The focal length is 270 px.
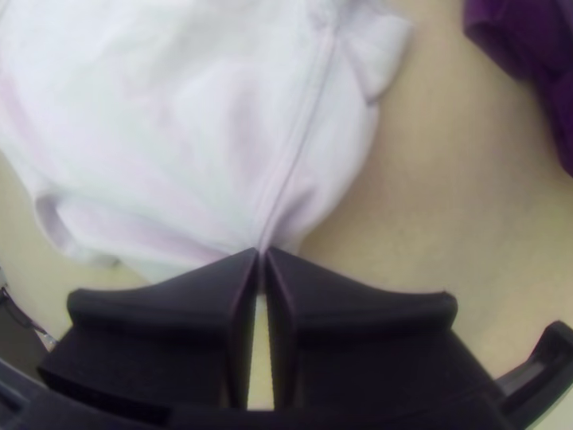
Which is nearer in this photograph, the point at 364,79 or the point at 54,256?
the point at 364,79

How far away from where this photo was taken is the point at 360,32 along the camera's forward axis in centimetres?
10.7

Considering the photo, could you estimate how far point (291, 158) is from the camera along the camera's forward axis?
0.417 feet

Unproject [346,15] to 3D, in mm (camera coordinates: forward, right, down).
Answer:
(104, 32, -95)

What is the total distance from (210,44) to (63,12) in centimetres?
15.3

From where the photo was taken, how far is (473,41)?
0.100 m

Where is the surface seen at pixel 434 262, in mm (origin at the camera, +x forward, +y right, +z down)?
(150, 91, 31)

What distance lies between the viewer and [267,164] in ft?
0.425

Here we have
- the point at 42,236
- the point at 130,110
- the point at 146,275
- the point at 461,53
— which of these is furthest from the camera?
the point at 42,236

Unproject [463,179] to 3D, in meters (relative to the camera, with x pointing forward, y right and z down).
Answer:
(0.130, 0.100, -0.017)

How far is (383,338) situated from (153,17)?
6.98 inches

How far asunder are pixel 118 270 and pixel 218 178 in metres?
0.138

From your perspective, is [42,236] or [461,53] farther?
[42,236]

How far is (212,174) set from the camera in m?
0.136

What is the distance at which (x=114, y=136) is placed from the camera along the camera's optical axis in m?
0.139

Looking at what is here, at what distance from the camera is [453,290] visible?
6.09 inches

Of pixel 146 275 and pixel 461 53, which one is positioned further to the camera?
pixel 146 275

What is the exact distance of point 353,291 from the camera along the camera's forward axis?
0.059 metres

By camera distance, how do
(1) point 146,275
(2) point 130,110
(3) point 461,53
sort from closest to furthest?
(3) point 461,53, (2) point 130,110, (1) point 146,275

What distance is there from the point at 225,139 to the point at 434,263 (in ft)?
0.463

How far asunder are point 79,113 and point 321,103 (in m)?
0.161

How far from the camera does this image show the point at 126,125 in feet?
0.450
